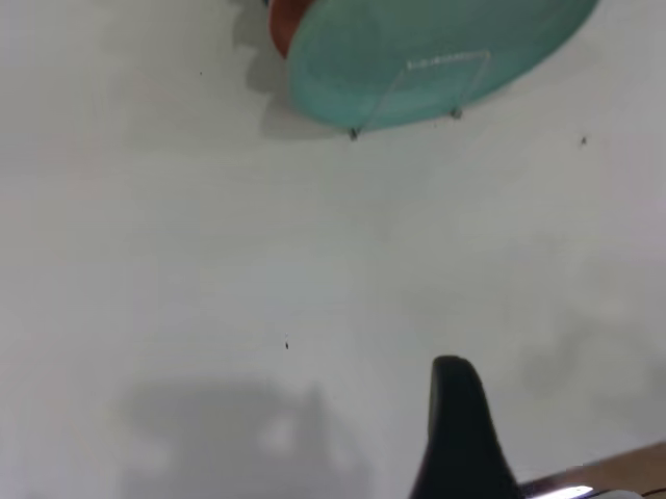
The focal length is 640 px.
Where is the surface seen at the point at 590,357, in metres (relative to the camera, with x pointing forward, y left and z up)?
(0.480, -0.187, -0.075)

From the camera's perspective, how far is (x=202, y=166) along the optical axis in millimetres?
462

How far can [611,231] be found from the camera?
0.501 m

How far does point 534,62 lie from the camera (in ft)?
1.495

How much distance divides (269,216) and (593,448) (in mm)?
290

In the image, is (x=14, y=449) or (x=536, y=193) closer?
(x=14, y=449)

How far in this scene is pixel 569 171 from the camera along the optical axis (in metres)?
0.505

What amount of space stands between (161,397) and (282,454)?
0.295 ft

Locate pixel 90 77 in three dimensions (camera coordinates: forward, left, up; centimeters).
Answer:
(46.1, 17.9, 12.9)

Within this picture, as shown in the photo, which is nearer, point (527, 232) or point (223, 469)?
point (223, 469)

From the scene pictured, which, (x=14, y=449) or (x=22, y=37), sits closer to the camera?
(x=14, y=449)

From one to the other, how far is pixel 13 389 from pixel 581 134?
0.454m

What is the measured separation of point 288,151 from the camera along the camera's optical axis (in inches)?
18.66

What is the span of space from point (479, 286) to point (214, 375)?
20.3 cm

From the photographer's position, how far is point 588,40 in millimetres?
529

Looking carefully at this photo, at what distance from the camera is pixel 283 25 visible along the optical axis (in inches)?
15.94

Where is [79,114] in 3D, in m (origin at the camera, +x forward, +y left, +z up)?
(0.456, 0.184, 0.101)

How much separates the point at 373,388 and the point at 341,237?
0.365 ft

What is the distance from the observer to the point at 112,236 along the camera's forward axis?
1.458 feet

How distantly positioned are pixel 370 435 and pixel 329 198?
0.568ft

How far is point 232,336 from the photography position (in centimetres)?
44.4
